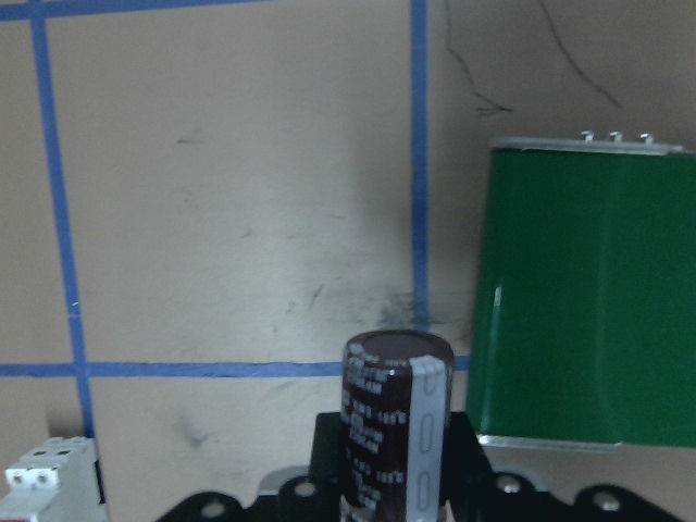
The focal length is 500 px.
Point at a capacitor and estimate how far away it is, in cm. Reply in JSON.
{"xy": [397, 370], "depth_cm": 12.9}
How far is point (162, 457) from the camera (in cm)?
36.8
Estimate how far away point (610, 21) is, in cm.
29.7
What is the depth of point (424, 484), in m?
0.135
